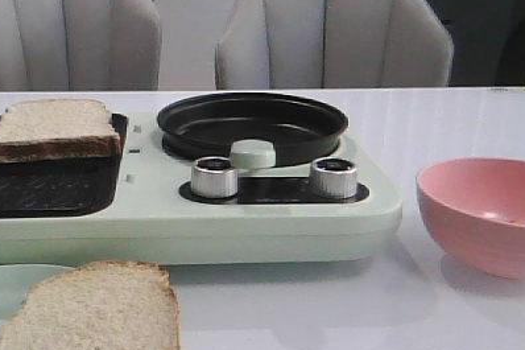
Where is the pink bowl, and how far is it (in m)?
(505, 217), 0.519 m
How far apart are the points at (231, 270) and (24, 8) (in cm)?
147.0
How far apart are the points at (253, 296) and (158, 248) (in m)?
0.076
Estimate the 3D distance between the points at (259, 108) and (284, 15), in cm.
83.5
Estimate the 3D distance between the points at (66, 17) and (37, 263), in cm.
150.9
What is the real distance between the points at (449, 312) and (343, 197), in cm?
10.2
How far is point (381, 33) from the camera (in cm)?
138.0
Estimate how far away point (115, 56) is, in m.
1.795
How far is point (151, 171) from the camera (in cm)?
50.8
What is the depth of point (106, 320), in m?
0.364
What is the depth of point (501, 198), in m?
0.522
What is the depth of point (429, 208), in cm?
45.2
